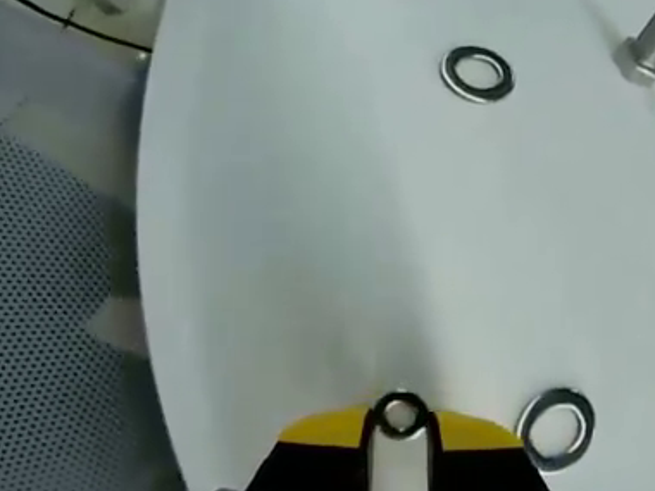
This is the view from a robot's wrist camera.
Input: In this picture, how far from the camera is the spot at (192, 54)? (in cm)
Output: 17.9 cm from the camera.
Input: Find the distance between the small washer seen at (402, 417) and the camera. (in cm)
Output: It's about 11.7 cm away.
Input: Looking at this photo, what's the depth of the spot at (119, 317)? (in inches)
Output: 6.0 in or so.
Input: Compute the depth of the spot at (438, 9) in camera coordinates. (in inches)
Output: 6.4 in from the camera.
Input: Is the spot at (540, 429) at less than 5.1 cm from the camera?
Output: nope
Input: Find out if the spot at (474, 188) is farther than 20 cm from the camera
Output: nope
